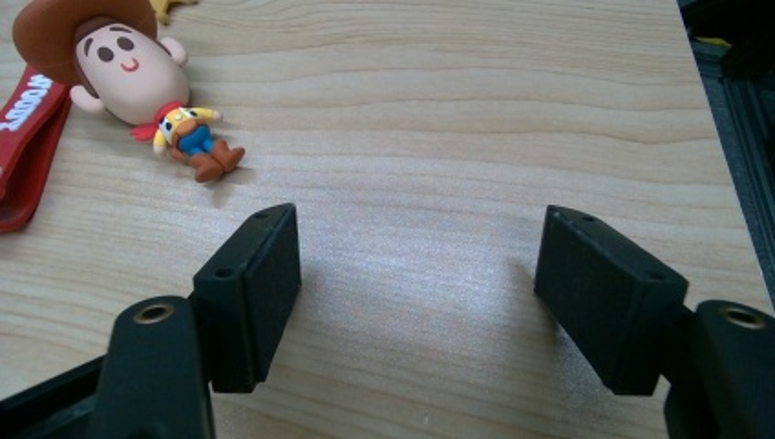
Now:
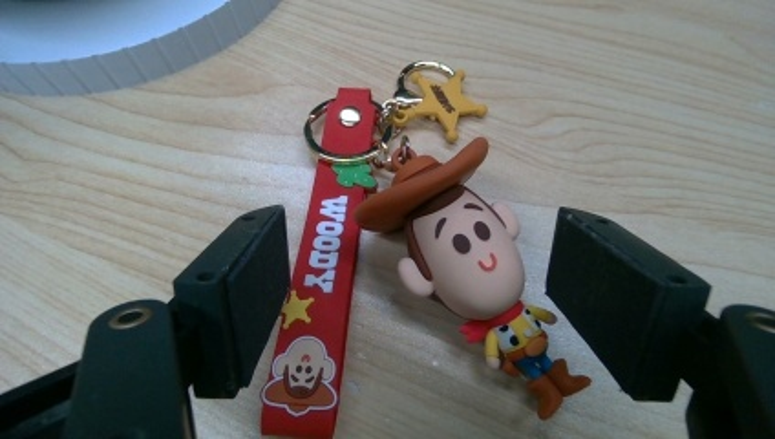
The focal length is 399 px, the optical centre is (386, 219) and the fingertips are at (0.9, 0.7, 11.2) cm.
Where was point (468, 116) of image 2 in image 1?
[182, 4]
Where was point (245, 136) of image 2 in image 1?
out of view
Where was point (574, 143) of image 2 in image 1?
[275, 9]
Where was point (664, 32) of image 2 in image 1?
out of view
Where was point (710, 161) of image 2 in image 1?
[386, 3]
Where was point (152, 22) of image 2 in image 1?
out of view
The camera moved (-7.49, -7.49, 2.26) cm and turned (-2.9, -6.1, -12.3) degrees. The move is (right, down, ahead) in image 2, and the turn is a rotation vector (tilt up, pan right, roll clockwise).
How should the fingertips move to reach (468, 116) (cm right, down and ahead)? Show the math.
In image 1: (182, 4)
Lens distortion: small
Without the rotation = (182, 4) rotated by (2.9, 6.1, 12.3) degrees = (278, -47)
Disparity in x = 278 − 468 = -190 px
Pixels from centre = 278 − 386 = -108 px
Depth = (focal length × move right − pixels from centre × move ahead) / disparity = (399 × (-7.49) − (-108) × 2.26) / (-190) = (-2988.51 − (-244.08)) / (-190) = -2744.43 / (-190) = 14.4 cm
Right of the camera = (x − centre x) × depth / focal length = (468 − 386) × 14.4 / 399 = 3.0 cm
Down from the camera = (y − centre y) × depth / focal length = (116 − 219) × 14.4 / 399 = -3.7 cm
From the fingertips = (right, down, depth) − fingertips = (3.0, -3.7, 14.4) − (0.9, 0.7, 11.2) = (2.1, -4.4, 3.2) cm
If I closed now, would that point be between the fingertips? no
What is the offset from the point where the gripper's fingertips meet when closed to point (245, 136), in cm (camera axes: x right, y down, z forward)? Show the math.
In image 1: out of view, so can't triangulate
Depth ≈ 14.0 cm
Right of the camera = (x − centre x) × depth / focal length = (245 − 386) × 14.0 / 399 = -4.9 cm
Down from the camera = (y − centre y) × depth / focal length = (136 − 219) × 14.0 / 399 = -2.9 cm
From the fingertips = (right, down, depth) − fingertips = (-4.9, -2.9, 14.0) − (0.9, 0.7, 11.2) = (-5.8, -3.6, 2.8) cm
If I closed now, would that point be between the fingertips? no
